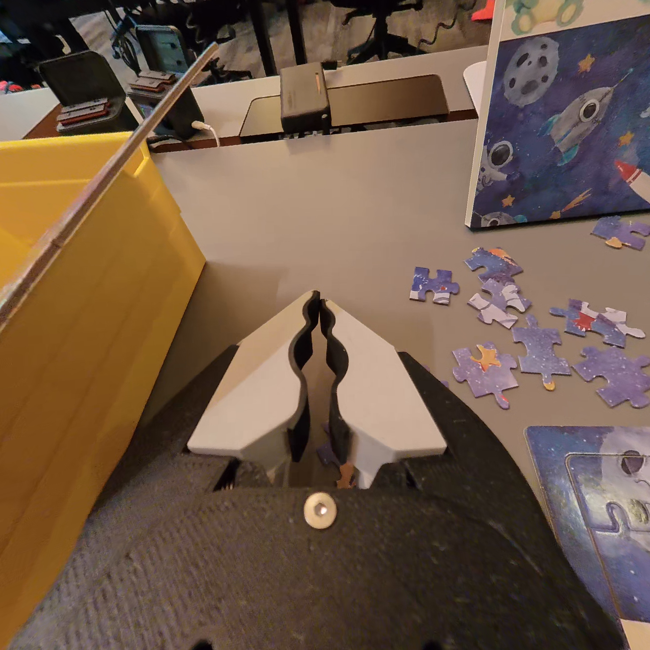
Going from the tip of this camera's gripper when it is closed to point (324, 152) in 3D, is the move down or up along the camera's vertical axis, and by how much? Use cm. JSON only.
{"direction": "up", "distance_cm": 18.1}

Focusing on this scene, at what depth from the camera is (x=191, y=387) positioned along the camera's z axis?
3.19 inches

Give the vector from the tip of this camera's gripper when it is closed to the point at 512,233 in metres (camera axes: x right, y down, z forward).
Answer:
(0.151, -0.059, 0.068)

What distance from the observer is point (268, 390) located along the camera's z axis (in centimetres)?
8.0

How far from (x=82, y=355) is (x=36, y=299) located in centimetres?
3.6

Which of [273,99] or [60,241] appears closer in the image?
[60,241]

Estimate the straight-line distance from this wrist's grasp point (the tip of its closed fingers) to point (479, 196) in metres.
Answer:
0.156

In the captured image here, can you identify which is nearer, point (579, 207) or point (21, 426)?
point (21, 426)

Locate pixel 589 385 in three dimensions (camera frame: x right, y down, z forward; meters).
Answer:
(0.156, 0.036, 0.161)

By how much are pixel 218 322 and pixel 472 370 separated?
7.36 inches

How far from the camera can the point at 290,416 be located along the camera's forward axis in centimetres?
7.2

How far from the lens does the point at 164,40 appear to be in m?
0.327

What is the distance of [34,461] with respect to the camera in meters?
0.122

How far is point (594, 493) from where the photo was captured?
0.449 ft

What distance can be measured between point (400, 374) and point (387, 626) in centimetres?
5.6

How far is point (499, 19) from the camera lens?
16.1 centimetres

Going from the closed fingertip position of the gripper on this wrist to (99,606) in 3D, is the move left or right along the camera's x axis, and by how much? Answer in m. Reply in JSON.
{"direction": "left", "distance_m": 0.033}

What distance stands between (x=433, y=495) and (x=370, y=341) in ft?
0.173

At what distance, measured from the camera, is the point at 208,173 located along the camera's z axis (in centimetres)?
31.9

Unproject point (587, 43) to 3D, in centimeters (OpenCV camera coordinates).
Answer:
(15.6, -16.7, 16.2)

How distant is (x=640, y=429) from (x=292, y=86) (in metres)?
0.465

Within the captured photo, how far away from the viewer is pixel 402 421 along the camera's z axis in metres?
0.071

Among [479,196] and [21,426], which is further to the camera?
[479,196]

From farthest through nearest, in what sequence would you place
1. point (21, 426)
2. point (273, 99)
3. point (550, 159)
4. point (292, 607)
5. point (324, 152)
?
point (273, 99), point (324, 152), point (550, 159), point (21, 426), point (292, 607)

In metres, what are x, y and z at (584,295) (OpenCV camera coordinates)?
(0.178, -0.021, 0.187)

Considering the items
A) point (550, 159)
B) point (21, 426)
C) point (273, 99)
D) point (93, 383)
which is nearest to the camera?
point (21, 426)
